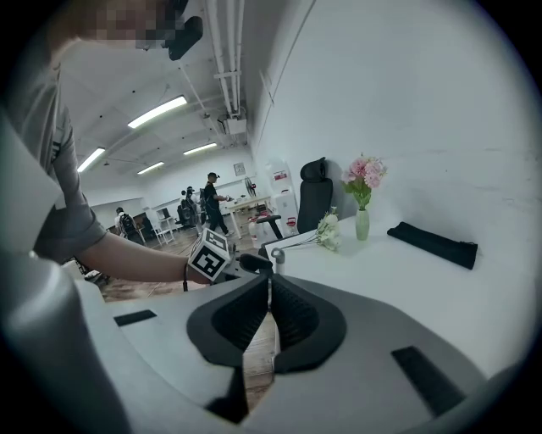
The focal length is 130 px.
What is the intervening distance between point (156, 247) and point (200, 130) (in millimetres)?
4348

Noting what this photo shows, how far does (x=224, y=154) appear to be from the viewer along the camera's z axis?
4382 millimetres

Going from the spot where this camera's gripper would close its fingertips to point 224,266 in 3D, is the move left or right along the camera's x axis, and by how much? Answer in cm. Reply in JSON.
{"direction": "left", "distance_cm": 9.5}

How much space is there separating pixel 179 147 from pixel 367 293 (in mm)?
5673

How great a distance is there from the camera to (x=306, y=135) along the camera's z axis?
103.4cm

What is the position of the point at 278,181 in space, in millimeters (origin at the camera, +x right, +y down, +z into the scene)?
(91, -455, 1764)

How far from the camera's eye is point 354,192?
41.7 cm

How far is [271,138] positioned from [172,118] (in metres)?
2.846

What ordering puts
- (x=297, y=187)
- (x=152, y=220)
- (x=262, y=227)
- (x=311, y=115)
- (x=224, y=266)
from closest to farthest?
(x=224, y=266) < (x=311, y=115) < (x=297, y=187) < (x=262, y=227) < (x=152, y=220)

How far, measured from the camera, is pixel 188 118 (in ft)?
8.690

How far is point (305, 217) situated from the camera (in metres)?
1.143

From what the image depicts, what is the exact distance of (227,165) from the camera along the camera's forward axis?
447.8cm

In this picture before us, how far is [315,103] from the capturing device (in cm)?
74.2

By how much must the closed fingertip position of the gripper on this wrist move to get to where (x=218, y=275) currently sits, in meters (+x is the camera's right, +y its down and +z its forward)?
(-0.106, 0.075, 0.137)

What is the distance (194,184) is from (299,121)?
4757 mm

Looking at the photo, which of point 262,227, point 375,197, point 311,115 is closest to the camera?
point 375,197

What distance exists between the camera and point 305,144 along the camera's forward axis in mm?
1103

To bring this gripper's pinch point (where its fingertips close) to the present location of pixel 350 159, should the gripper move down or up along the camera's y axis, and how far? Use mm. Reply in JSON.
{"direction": "up", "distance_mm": 379}

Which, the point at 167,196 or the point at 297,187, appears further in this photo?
the point at 167,196

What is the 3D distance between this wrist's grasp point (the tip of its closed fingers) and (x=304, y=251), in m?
0.442

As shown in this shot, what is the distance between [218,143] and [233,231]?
334.3cm

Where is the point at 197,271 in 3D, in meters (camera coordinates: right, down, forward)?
(-0.168, 0.131, 0.254)

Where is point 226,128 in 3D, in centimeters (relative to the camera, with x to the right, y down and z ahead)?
(-129.3, -246.0, 316.5)

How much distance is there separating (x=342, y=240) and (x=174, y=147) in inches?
221.04

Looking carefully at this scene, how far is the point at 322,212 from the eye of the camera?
0.856 metres

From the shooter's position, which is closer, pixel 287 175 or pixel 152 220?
pixel 287 175

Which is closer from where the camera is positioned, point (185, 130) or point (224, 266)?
point (224, 266)
